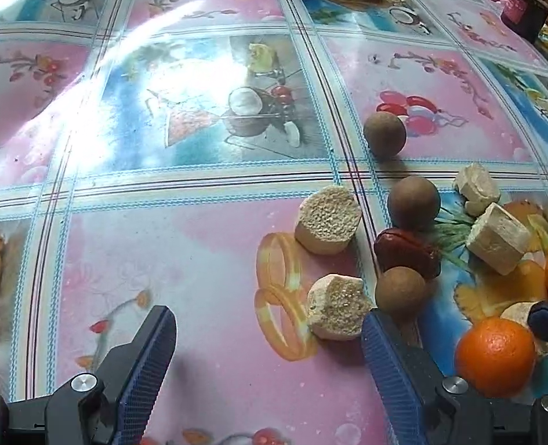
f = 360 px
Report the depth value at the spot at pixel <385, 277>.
It's about 0.131m away.

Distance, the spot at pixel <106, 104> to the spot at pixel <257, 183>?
It comes to 0.109m.

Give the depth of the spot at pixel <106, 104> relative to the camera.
Its depth is about 0.189m.

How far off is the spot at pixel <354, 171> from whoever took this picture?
It's roughly 0.173m from the lens.

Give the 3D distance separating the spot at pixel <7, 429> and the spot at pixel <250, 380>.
~0.085m

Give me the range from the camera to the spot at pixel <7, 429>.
Roughly 0.056m from the viewpoint.

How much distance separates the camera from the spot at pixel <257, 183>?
0.165m or so.

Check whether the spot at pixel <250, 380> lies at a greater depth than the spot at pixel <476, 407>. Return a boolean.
True

